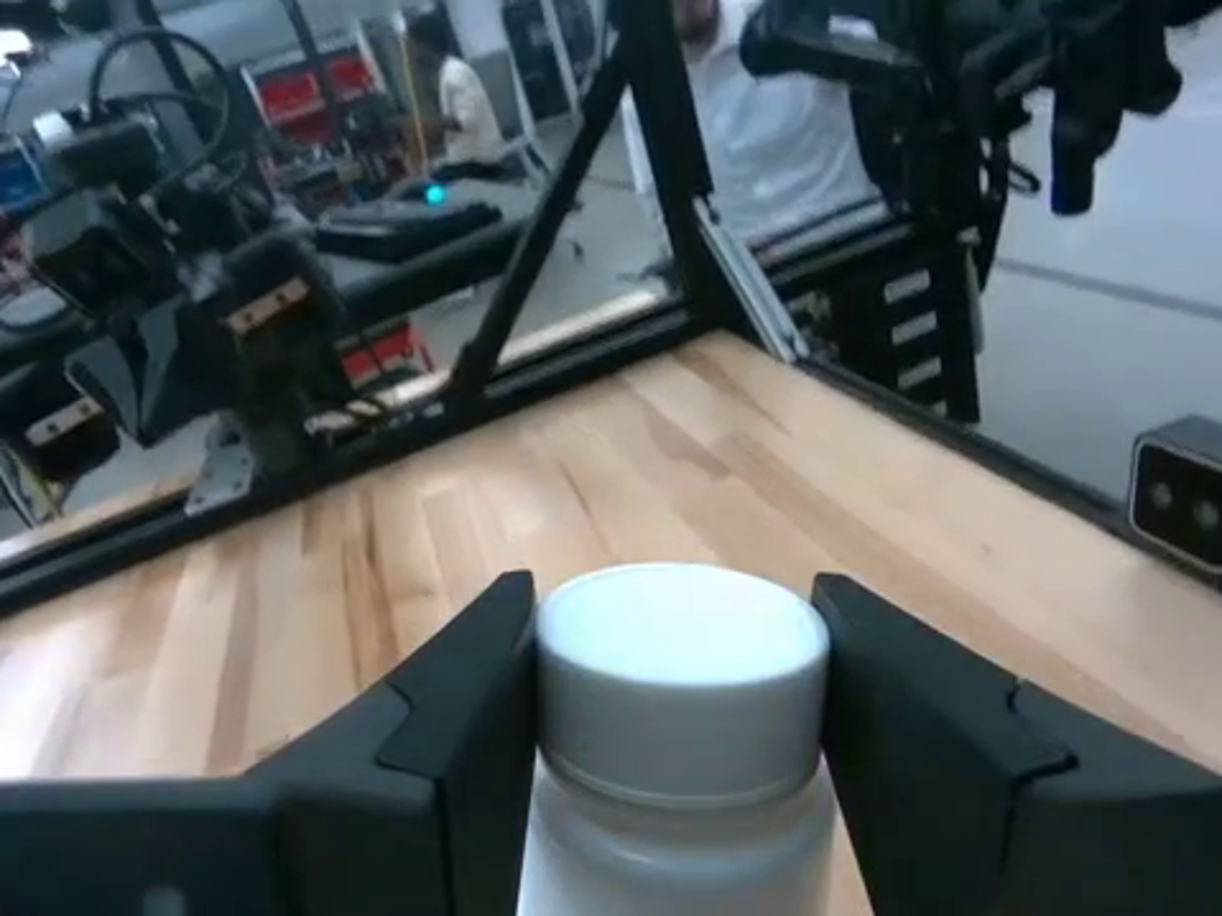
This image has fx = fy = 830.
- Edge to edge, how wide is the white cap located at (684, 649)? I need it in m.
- 0.030 m
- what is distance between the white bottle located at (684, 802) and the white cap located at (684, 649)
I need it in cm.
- 1.5 cm
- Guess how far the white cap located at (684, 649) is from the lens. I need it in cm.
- 8.9 cm
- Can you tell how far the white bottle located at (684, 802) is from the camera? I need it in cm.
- 8.5 cm
